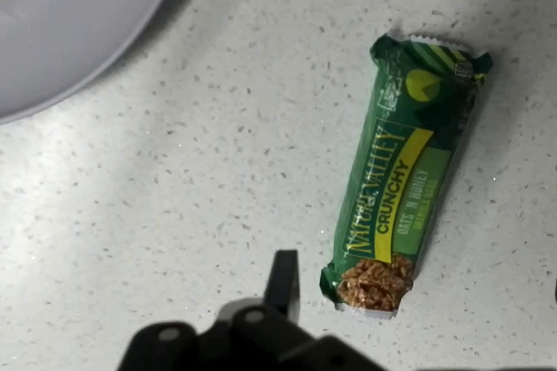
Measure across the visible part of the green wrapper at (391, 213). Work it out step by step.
Physical span ≈ 13.0 cm
Edge pixels: (367, 309), (435, 41)
Apparent span = √((435 − 367)² + (309 − 41)²) = 276 px
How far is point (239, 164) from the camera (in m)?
0.228
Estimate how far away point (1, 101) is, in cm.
19.9
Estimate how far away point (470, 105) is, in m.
0.199
